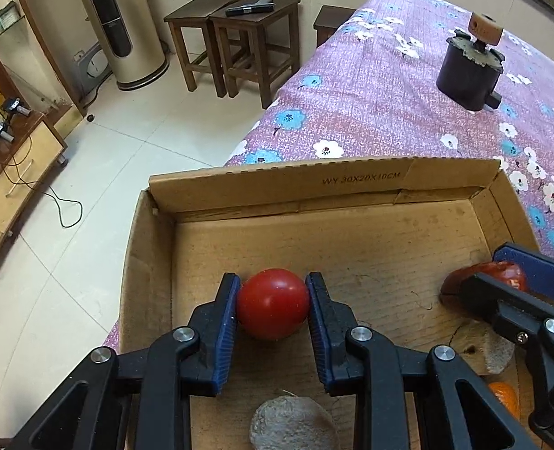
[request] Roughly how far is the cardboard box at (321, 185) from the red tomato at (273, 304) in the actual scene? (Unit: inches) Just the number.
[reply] 2.4
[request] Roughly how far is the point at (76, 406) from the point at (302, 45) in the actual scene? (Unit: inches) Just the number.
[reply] 60.1
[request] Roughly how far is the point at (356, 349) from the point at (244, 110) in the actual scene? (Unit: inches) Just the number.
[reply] 53.8
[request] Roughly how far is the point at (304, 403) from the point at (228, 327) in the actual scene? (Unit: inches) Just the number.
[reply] 1.6
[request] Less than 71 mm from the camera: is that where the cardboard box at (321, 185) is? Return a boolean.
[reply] False
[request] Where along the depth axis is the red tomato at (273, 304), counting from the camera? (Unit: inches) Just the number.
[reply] 3.8
